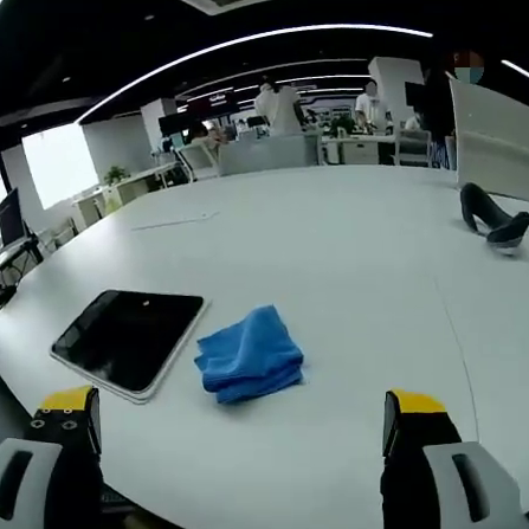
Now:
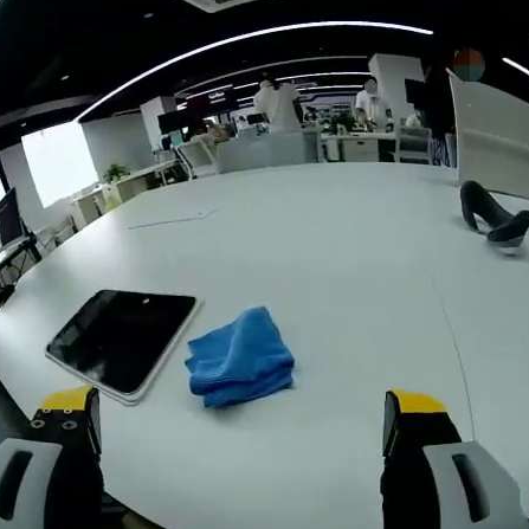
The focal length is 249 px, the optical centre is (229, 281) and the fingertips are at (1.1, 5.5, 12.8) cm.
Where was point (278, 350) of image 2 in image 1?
[287, 347]
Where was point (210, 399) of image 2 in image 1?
[222, 395]
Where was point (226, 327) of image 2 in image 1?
[234, 326]
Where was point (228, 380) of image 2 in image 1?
[241, 376]
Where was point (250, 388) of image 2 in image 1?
[260, 384]
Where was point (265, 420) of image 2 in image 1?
[274, 417]
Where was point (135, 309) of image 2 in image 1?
[135, 311]
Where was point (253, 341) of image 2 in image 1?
[263, 339]
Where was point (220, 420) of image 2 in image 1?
[231, 417]
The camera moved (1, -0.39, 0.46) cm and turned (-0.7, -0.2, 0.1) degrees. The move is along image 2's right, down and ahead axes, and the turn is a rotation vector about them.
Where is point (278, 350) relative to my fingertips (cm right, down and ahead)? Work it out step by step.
In image 1: (287, 347)
Lens distortion: small
Without the rotation = (287, 347) rotated by (0.7, 0.2, -0.1) degrees = (288, 344)
Disparity in x = 288 - 278 = 10 px
Pixels from centre = 288 - 229 = 59 px
Depth = (focal length · move right - pixels from centre · move ahead) / disparity = (249 · 1 - 59 · 0.46) / 10 = (249 - 27.14) / 10 = 221.86 / 10 = 22.2 cm
Right of the camera ≈ 4.6 cm
Down from the camera ≈ 6.4 cm
From the fingertips = (right, down, depth) - fingertips = (4.6, 6.4, 22.2) - (1.1, 5.5, 12.8) = (3.5, 0.9, 9.4) cm
Between the fingers? no
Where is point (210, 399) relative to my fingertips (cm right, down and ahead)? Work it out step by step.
In image 1: (222, 395)
Lens distortion: too large to triangulate
Depth ≈ 18.2 cm
Right of the camera ≈ -1.5 cm
Down from the camera ≈ 9.4 cm
From the fingertips = (right, down, depth) - fingertips = (-1.5, 9.4, 18.2) - (1.1, 5.5, 12.8) = (-2.6, 3.9, 5.4) cm
Between the fingers? no
